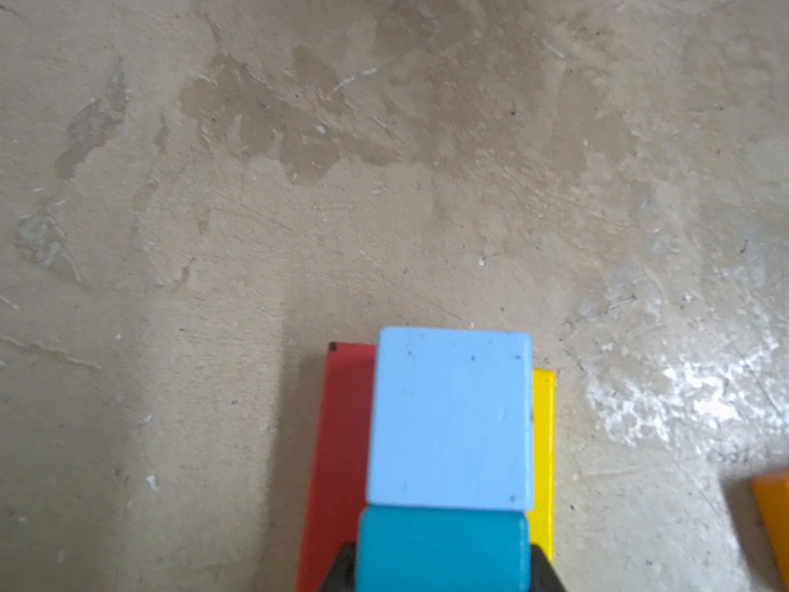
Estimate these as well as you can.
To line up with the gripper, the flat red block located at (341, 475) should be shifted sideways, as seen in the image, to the right.
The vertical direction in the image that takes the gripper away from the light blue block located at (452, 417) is down.
